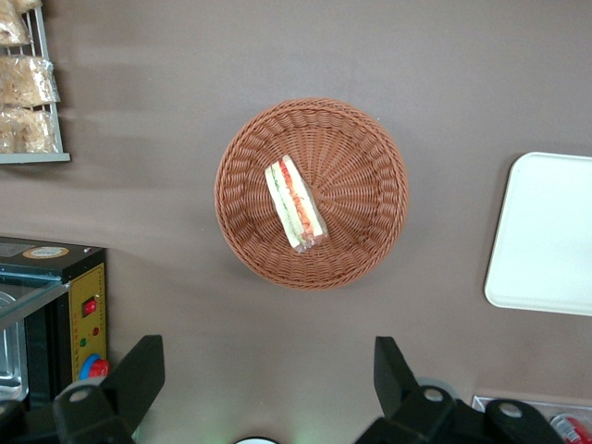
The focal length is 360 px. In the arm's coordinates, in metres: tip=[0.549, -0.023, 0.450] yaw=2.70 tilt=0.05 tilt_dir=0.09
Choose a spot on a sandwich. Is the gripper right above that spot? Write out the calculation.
Sandwich: at (294, 203)
Spot straight below the gripper: (298, 217)
Gap right in the image ≈ -0.007 m
Gap up in the image ≈ 0.019 m
Image right, in the arm's axes = (cos(yaw), sin(yaw)) = (cos(2.70), sin(2.70)) = (-0.904, 0.427)
Image up, in the arm's axes = (-sin(yaw), cos(yaw)) = (-0.427, -0.904)
Move = gap right · image right + gap up · image up = -0.007 · (-0.904, 0.427) + 0.019 · (-0.427, -0.904) = (-0.002, -0.020) m
Target = tip + move = (0.549, -0.023) + (-0.002, -0.020) = (0.547, -0.043) m
Length of the move = √((-0.002)² + (-0.020)²) = 0.02010 m
Lined up (within 0.02 m)? 0.02010 ≥ 0.02, so no
